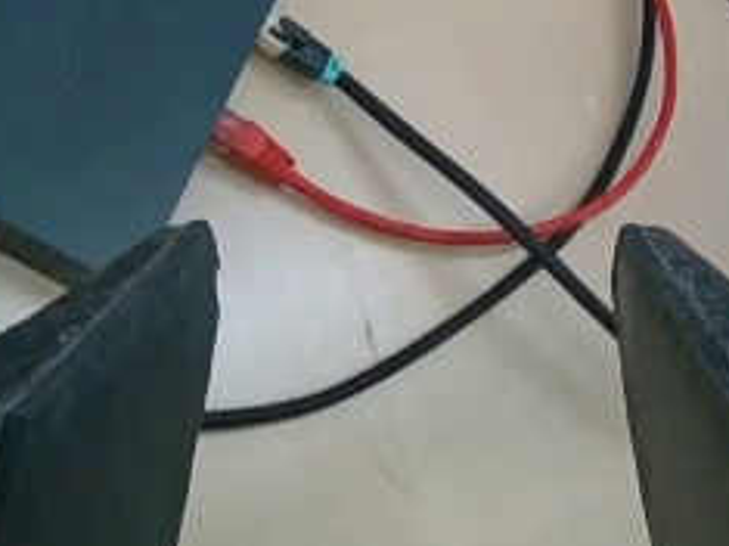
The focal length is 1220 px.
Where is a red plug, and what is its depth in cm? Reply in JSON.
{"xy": [243, 141], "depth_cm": 40.4}
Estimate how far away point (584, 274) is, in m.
0.491
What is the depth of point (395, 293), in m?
0.437
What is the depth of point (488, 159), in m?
0.483
